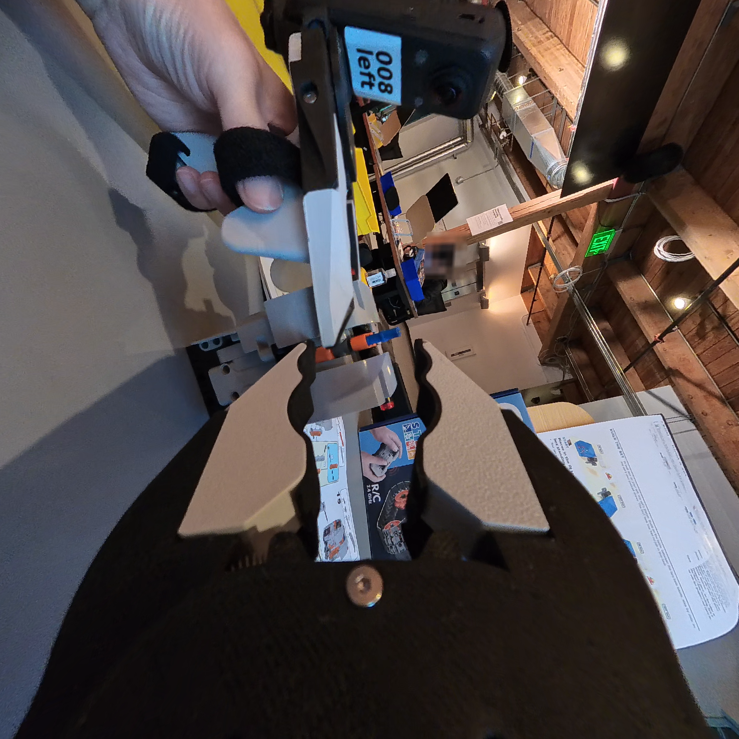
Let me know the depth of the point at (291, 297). 14.9 centimetres
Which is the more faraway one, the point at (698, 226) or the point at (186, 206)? The point at (698, 226)
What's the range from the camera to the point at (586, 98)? 244.4 centimetres
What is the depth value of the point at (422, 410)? 10.9 centimetres
